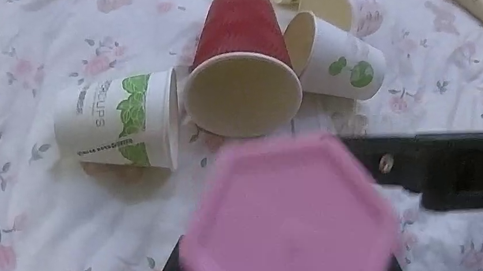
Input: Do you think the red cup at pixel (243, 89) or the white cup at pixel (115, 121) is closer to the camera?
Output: white cup
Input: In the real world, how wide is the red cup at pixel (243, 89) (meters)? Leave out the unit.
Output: 0.07
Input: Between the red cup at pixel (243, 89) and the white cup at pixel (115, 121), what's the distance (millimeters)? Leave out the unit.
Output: 92
